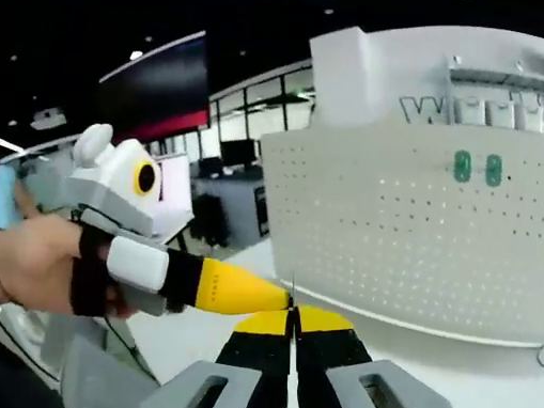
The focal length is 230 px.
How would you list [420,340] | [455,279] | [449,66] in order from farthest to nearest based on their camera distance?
[449,66]
[420,340]
[455,279]

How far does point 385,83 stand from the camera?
7.299 ft

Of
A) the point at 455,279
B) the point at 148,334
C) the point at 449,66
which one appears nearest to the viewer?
the point at 455,279

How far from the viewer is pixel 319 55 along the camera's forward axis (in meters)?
2.454

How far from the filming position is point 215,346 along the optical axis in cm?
36.9

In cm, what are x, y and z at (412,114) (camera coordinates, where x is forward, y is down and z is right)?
(213.0, -105.1, 161.1)

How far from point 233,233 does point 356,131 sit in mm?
2467

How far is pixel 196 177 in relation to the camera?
3041mm

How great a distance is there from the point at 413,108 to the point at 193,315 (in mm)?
2798

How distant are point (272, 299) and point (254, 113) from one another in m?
4.749

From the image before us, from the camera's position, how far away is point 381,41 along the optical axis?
204.4 cm

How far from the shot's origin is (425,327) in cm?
31.1

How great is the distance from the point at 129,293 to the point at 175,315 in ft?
1.440

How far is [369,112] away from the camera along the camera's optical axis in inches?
89.89

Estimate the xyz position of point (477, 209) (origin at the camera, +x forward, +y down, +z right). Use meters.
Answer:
(0.223, 0.010, 0.288)

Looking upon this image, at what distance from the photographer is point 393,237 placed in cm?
33.2

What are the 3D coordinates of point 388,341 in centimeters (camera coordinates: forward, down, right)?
(32.1, 25.6, 20.7)

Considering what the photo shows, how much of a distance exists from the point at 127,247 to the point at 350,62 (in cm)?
291.4

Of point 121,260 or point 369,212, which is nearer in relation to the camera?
point 121,260

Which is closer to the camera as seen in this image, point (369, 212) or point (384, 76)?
point (369, 212)

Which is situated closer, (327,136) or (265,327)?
(265,327)

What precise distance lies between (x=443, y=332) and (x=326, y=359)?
0.424 metres

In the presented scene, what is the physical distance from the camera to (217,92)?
15.751 ft
